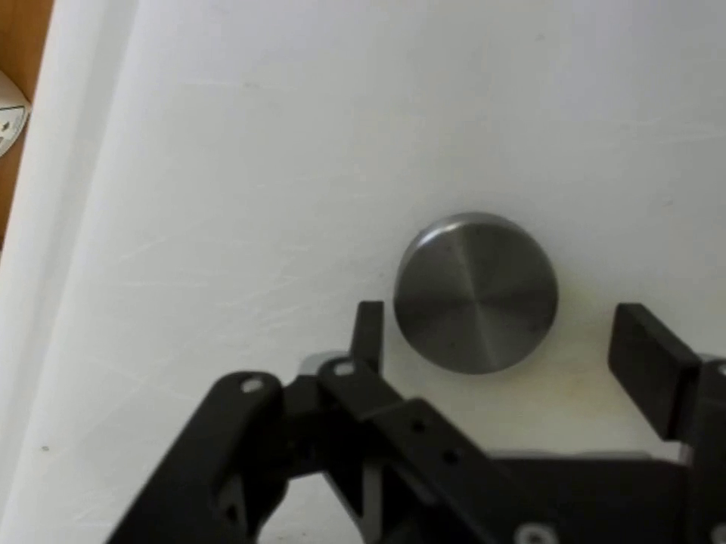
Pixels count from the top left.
viewer distance to the spot at <164, 87> (metres): 0.156
camera range to the spot at <461, 412> (metres): 0.175
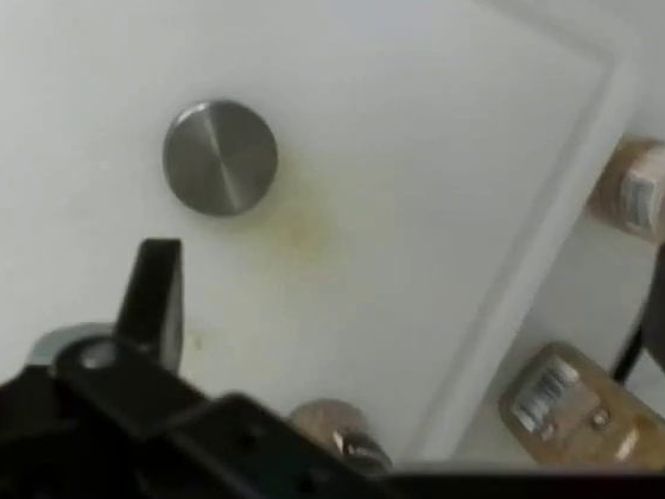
viewer distance to the spot at <444, 408> (metres): 0.398
camera range to the spot at <317, 263> (metres): 0.365
